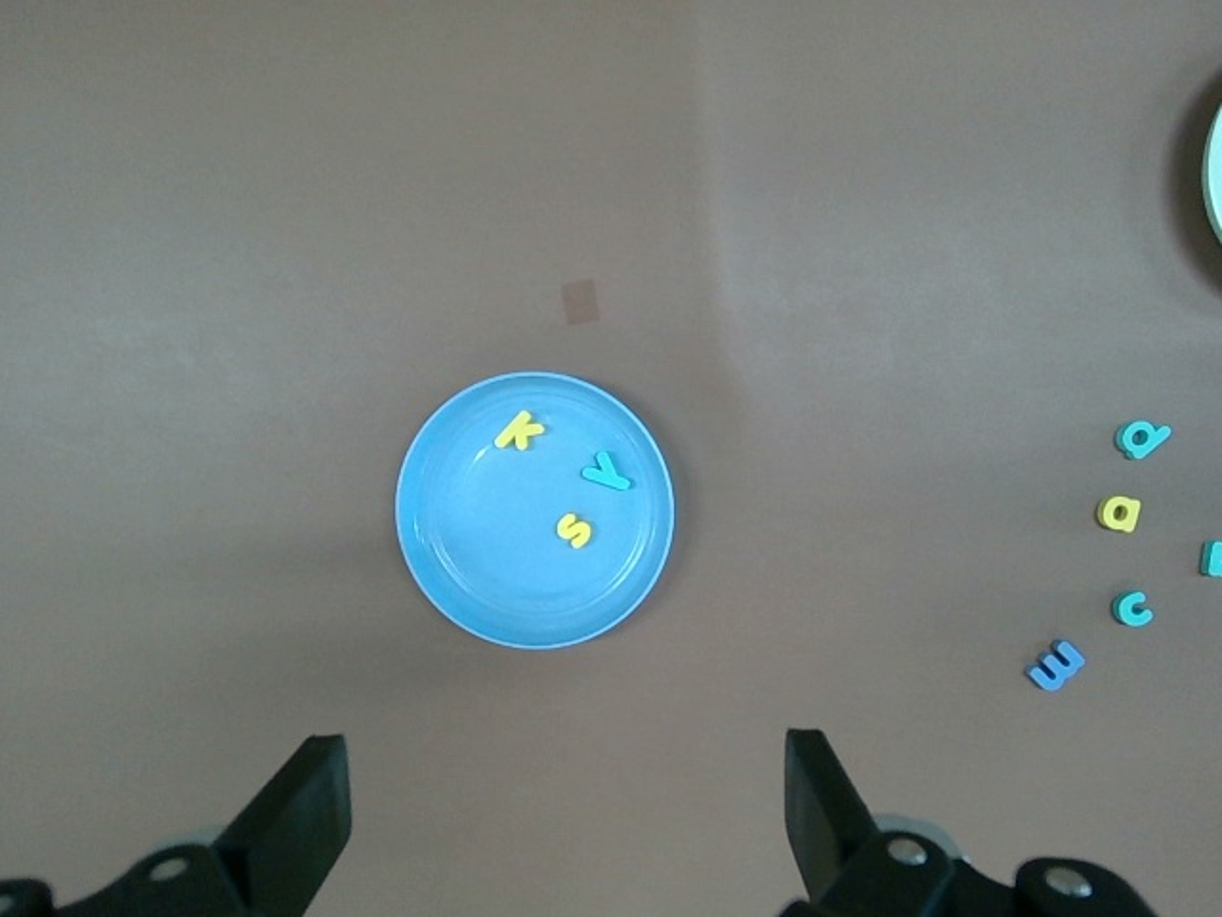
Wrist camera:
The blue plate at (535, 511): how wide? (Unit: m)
0.198 meters
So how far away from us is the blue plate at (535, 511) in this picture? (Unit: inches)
21.4 inches
